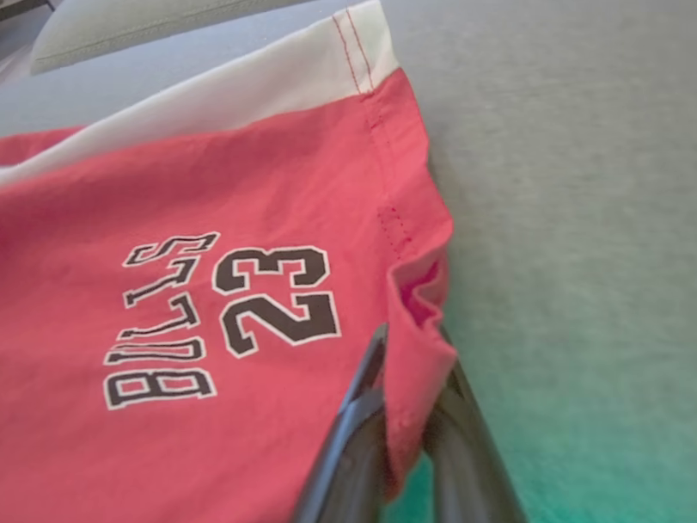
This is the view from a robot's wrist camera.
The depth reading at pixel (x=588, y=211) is 117 mm.
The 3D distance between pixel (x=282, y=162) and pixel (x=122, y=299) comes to 68 mm.
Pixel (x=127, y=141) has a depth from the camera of 172 mm.
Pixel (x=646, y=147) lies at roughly 127 mm from the camera.
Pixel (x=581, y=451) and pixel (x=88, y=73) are 345 mm apart.
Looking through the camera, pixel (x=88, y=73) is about 300 mm away.
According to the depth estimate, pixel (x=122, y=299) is 140 mm from the camera.
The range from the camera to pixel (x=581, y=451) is 81 mm.
